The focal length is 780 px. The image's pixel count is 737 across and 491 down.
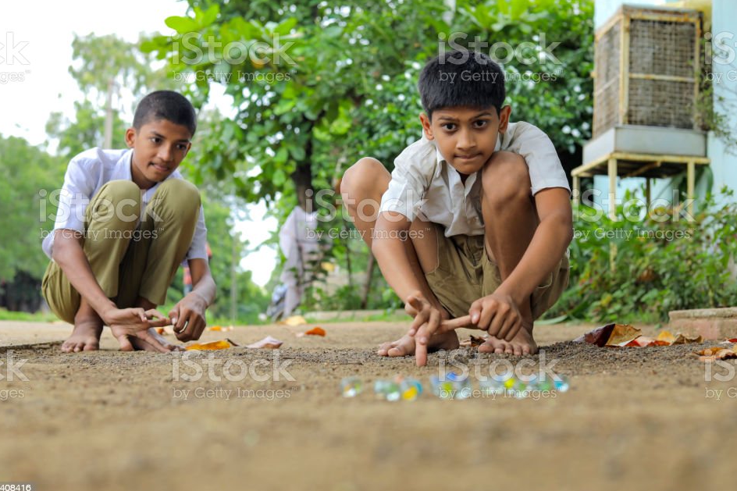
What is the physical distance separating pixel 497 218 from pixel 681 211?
11.4ft

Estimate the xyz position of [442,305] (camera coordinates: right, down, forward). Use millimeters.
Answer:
(264, 215, 2784)

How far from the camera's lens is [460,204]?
259 centimetres

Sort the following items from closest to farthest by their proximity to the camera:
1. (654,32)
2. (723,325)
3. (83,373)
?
(83,373) < (723,325) < (654,32)

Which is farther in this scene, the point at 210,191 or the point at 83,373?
the point at 210,191

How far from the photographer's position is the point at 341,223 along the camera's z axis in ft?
28.1

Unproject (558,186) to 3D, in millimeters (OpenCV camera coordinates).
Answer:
(576, -180, 2351)

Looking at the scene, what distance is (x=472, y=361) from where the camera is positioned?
2.12 meters

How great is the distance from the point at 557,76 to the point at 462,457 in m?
7.87

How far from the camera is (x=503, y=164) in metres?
2.40

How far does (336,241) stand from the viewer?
8656mm

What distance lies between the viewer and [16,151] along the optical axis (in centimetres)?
2110

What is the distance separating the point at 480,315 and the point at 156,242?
160cm

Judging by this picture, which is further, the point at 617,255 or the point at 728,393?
the point at 617,255

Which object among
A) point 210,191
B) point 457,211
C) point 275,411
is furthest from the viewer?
point 210,191

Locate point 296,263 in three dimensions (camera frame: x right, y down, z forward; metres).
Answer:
(-0.84, 0.21, 9.03)

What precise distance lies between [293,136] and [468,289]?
5.92m

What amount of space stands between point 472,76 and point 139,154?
142 centimetres

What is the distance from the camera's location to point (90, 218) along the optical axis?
9.59 ft

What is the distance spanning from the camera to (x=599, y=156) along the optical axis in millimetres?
7094

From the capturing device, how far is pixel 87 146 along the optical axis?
2257 cm

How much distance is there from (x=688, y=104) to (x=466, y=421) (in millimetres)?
6438

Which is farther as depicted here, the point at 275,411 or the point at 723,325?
the point at 723,325
